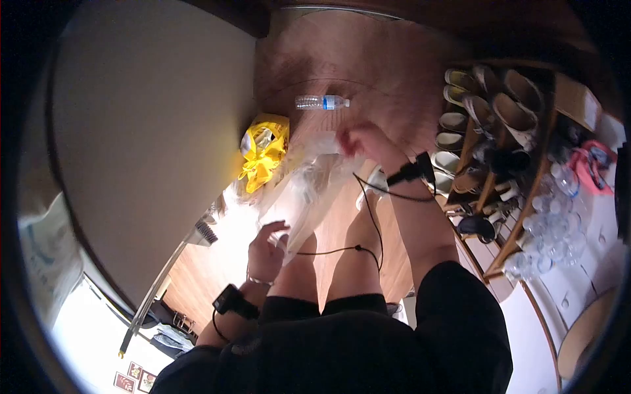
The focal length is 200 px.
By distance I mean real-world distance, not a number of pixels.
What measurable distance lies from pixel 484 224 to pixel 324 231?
86.0cm

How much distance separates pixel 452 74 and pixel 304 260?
95.1cm

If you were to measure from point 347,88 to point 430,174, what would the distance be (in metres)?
0.577

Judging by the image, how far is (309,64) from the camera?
2.404 ft

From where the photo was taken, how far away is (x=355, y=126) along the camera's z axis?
0.409 m

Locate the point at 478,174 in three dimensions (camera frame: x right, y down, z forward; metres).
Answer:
(0.621, -0.077, 0.640)

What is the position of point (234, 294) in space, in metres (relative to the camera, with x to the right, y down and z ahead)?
(-0.174, 0.195, 0.328)

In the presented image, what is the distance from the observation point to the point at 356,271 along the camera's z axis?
558 mm

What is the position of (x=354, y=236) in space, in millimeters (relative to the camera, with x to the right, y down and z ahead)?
(104, 149, 695)

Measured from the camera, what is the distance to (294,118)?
0.841m

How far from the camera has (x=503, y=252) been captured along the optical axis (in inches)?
16.38

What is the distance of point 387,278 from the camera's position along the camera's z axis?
4.552 ft

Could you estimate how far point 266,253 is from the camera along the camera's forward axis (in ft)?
1.312

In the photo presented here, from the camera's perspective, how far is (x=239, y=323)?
0.325 meters

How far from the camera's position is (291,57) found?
2.344 feet
